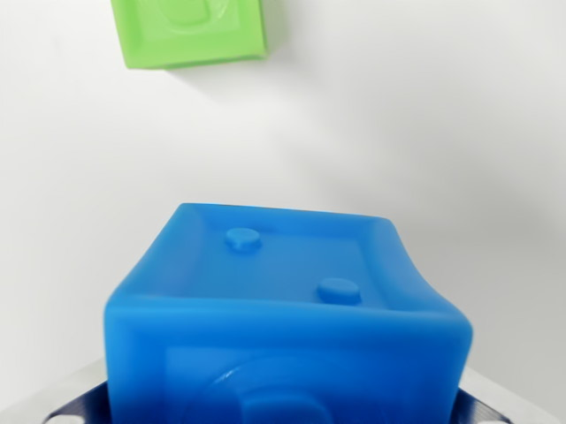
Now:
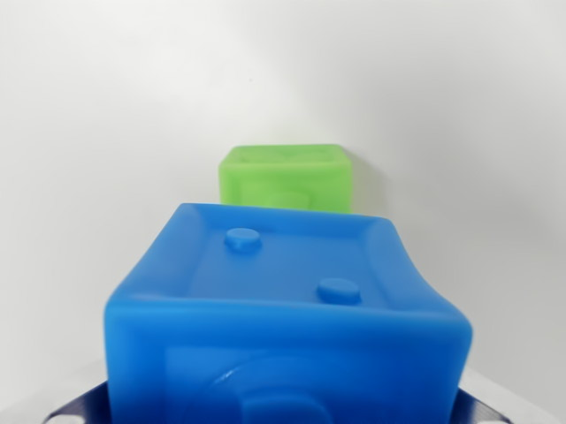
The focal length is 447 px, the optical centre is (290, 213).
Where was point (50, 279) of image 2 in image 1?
out of view
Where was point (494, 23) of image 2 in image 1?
out of view
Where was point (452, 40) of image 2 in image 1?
out of view
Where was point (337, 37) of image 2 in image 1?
out of view
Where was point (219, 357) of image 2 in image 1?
moved
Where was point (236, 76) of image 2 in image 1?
out of view
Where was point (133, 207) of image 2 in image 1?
[38, 35]
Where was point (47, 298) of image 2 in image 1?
out of view
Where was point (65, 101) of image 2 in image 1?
out of view
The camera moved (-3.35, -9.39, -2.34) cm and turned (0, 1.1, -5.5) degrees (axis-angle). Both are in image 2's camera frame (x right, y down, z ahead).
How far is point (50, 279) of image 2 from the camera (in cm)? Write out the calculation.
In image 1: out of view, so can't triangulate
Depth ≈ 25.1 cm
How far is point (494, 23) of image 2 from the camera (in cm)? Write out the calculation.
In image 1: out of view, so can't triangulate
Depth ≈ 21.2 cm
